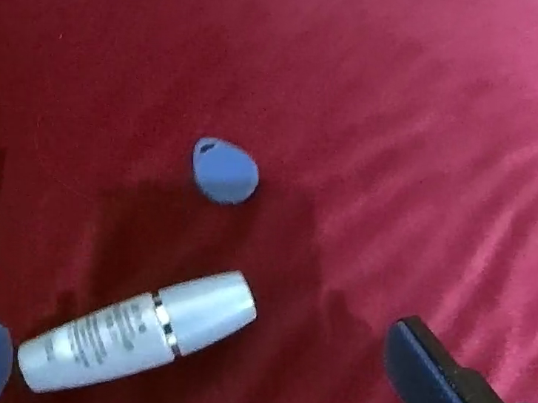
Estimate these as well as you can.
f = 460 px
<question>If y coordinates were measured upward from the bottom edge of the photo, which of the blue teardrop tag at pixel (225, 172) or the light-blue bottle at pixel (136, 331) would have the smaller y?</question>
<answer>the light-blue bottle</answer>
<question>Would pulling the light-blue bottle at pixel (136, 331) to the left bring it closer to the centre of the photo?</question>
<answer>no</answer>
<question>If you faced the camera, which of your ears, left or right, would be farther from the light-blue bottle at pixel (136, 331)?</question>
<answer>left</answer>
